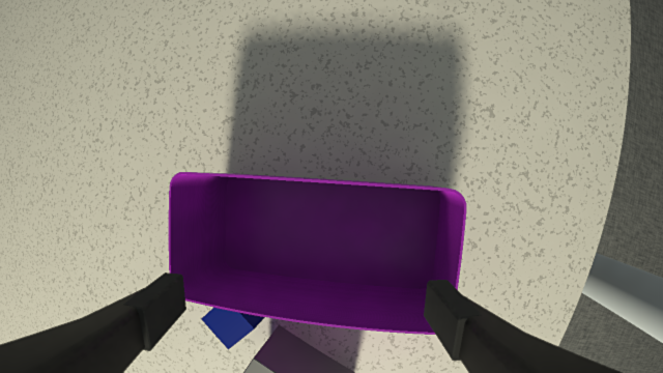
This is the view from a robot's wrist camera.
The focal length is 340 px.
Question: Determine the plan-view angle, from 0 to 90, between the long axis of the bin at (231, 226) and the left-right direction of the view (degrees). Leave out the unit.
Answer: 4

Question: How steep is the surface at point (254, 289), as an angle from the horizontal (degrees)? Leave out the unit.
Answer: 90

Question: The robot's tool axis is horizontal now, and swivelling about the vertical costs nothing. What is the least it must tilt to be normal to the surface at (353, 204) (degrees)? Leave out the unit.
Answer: 90

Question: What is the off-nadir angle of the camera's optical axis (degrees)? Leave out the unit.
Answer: 9

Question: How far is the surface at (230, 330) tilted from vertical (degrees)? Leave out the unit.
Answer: 90

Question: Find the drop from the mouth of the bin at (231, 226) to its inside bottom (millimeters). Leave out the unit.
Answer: 90

